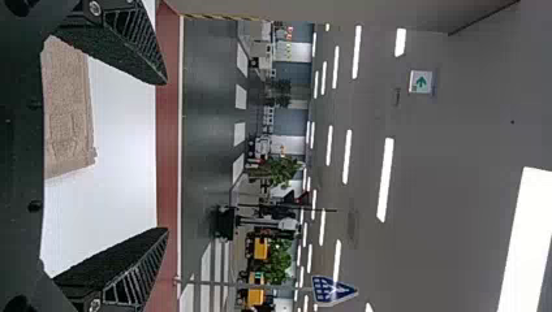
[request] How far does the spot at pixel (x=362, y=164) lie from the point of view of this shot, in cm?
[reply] 543.3 cm
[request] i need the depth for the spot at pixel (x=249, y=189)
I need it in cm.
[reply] 884.8 cm
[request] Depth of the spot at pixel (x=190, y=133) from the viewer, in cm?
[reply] 344.2 cm
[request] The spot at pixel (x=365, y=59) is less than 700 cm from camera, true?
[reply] yes
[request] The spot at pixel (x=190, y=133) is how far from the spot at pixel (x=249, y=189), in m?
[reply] 5.570 m
